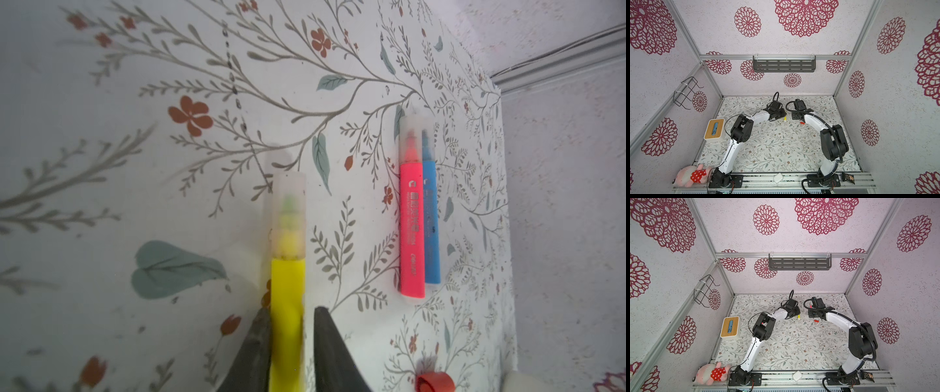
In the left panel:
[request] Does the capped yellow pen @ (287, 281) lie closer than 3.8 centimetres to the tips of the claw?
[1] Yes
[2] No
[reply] 1
